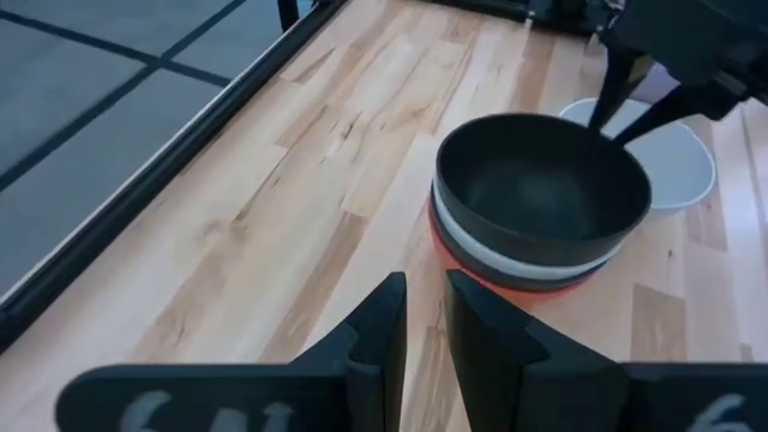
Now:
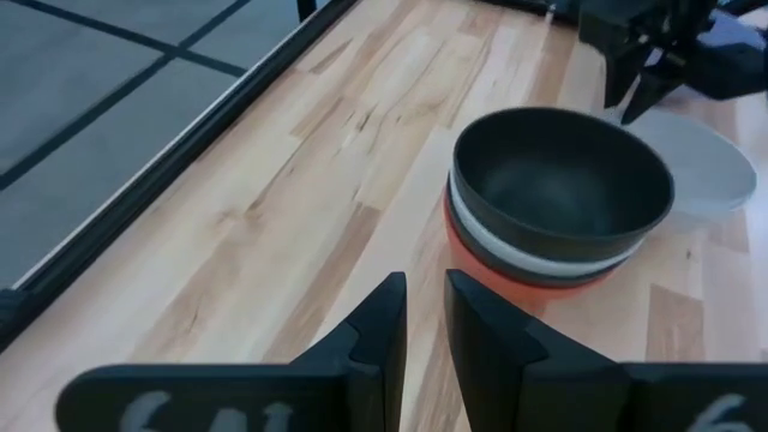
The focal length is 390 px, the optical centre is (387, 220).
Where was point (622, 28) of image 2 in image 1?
moved
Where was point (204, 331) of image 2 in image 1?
[191, 345]
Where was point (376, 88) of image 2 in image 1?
[360, 96]
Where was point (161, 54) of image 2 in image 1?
[144, 65]
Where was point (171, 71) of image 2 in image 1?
[154, 82]
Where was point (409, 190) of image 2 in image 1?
[395, 197]
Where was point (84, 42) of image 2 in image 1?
[64, 54]
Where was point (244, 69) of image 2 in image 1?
[228, 79]
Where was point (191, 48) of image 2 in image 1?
[174, 59]
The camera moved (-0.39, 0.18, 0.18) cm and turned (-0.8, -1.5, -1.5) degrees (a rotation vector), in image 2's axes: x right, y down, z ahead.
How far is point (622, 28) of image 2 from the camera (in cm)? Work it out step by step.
Match in image 1: it moved, so can't triangulate
Depth by eye ~ 34.0 cm
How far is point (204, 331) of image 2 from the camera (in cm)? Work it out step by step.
Match in image 1: (191, 345)
Lens distortion: small
Corrected for the turn = (191, 345) rotated by (0.8, 1.5, 1.5) degrees = (201, 333)
Parallax in x = 201 - 204 = -3 px, too small to triangulate
Depth by eye ~ 33.1 cm
